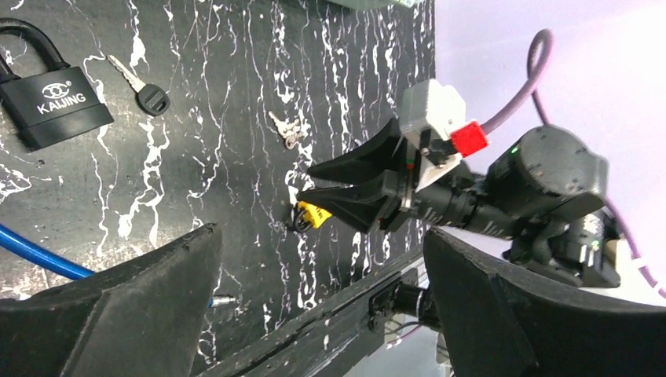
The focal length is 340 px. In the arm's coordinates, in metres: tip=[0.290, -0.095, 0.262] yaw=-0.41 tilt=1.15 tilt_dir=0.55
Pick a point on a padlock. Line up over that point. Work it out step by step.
Padlock: at (54, 106)
Where the gripper would land: (105, 206)
Gap right in the image ≈ -0.041 m
Gap up in the image ≈ 0.078 m
Image right, in the arm's axes = (cos(yaw), sin(yaw)) = (cos(-0.41), sin(-0.41)) = (0.917, -0.399)
Image up, in the arm's axes = (-sin(yaw), cos(yaw)) = (0.399, 0.917)
Move = gap right × image right + gap up × image up = -0.041 × (0.917, -0.399) + 0.078 × (0.399, 0.917) = (-0.006, 0.088) m
Goal = tip + move = (0.290, -0.095) + (-0.006, 0.088) = (0.284, -0.007) m
Distance to move = √((-0.006)² + 0.088²) = 0.088 m
Lined up already (within 0.02 m)? 0.088 ≥ 0.02, so no
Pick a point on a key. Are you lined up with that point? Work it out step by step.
Key: at (153, 100)
Where the gripper would land: (105, 206)
Gap right in the image ≈ 0.039 m
Gap up in the image ≈ 0.100 m
Image right, in the arm's axes = (cos(yaw), sin(yaw)) = (cos(-0.41), sin(-0.41)) = (0.917, -0.399)
Image up, in the arm's axes = (-sin(yaw), cos(yaw)) = (0.399, 0.917)
Move = gap right × image right + gap up × image up = 0.039 × (0.917, -0.399) + 0.100 × (0.399, 0.917) = (0.076, 0.076) m
Goal = tip + move = (0.290, -0.095) + (0.076, 0.076) = (0.366, -0.019) m
Distance to move = √(0.076² + 0.076²) = 0.107 m
Lined up (within 0.02 m)? 0.107 ≥ 0.02, so no
